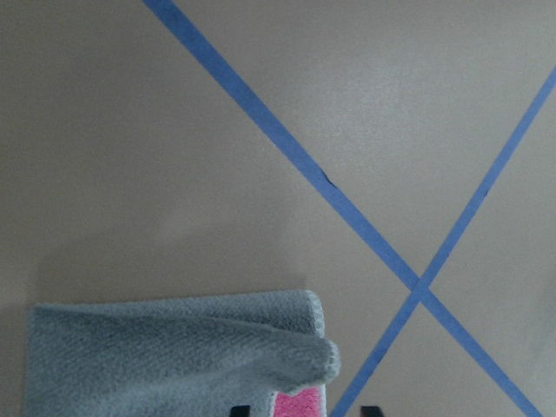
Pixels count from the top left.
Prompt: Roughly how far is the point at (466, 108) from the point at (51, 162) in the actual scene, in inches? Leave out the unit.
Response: 9.4

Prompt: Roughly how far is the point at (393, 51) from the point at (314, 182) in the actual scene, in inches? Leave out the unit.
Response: 3.6

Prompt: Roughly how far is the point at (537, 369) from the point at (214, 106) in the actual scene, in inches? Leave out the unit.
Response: 12.4

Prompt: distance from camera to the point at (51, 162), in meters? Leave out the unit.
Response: 0.162

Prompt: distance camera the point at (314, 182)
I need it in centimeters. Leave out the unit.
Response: 21.6

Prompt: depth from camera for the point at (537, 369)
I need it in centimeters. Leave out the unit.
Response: 31.2

